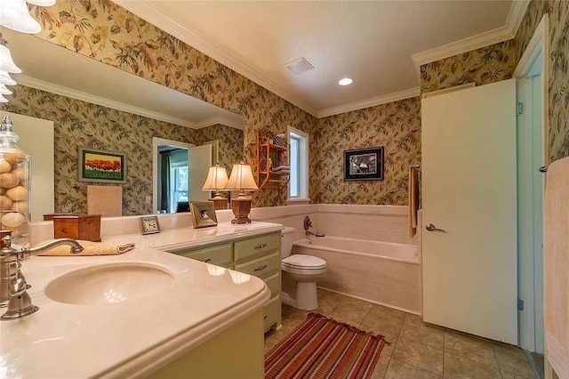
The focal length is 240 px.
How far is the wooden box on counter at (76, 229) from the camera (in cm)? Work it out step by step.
Edge pixels: (44, 220), (101, 221)
True size ≈ 28.7 cm
Size in the image = √((101 − 44)² + (221 − 220)²) = 57 px
Depth = focal length × true size / size in the image = 240 × 28.7 / 57 = 120.8 cm
